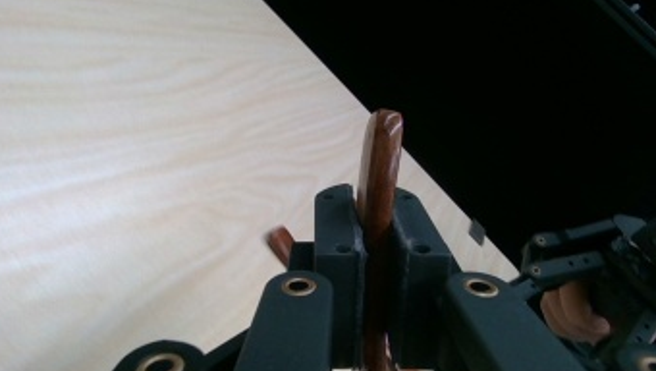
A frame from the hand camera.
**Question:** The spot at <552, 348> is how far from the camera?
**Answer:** It's 5.6 cm away.

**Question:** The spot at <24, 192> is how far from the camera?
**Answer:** It's 17.4 cm away.

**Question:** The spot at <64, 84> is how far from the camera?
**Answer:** It's 23.0 cm away.

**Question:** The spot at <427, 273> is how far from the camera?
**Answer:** It's 7.7 cm away.

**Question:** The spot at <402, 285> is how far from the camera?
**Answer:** It's 7.8 cm away.

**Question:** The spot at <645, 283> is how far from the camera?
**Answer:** It's 24.5 cm away.

